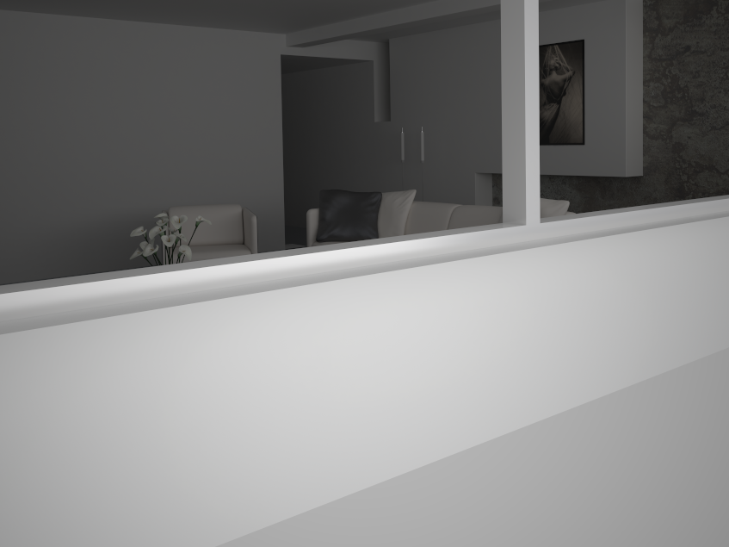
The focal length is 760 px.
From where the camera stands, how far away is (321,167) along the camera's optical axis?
10527 millimetres

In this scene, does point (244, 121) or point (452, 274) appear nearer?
point (452, 274)

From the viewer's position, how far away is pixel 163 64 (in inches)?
302

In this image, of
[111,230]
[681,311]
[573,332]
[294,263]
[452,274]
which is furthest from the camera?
[111,230]

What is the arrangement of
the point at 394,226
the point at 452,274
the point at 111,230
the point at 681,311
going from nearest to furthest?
the point at 452,274 → the point at 681,311 → the point at 394,226 → the point at 111,230

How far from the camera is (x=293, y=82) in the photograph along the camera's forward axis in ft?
35.5

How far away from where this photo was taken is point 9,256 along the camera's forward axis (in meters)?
7.00

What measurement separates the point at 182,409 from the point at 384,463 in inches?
34.6

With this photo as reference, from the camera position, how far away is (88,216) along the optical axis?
7.40 metres

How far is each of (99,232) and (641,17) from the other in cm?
559

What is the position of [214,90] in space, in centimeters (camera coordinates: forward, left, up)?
(806, 163, 199)

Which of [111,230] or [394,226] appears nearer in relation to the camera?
[394,226]

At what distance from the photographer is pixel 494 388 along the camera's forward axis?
323cm

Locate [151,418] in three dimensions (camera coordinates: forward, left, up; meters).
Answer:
(2.27, 0.62, -0.42)

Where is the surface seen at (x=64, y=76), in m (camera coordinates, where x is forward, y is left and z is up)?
(7.05, 2.87, 1.87)

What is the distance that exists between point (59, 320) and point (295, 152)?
9503 millimetres

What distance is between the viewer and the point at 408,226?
6504 mm

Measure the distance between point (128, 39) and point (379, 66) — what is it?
3.32 m

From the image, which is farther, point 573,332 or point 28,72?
point 28,72

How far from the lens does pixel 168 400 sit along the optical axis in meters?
2.30

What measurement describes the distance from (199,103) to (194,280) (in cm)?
643

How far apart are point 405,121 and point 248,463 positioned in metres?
7.05

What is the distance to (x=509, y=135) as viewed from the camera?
2759 mm
